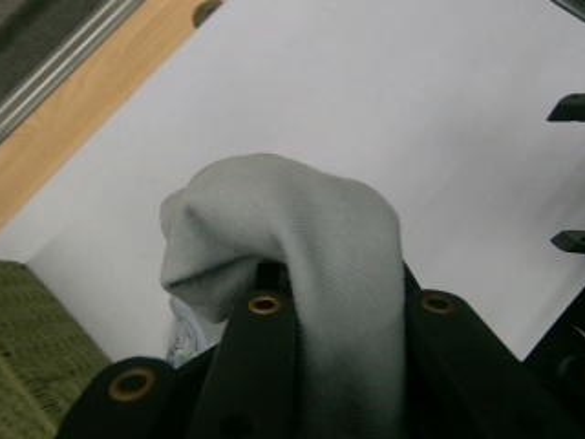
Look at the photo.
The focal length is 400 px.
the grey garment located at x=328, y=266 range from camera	3.0in
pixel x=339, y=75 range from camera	17.3in
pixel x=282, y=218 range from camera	3.2in
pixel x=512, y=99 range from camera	16.5in
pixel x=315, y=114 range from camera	17.1in
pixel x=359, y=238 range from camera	3.1in
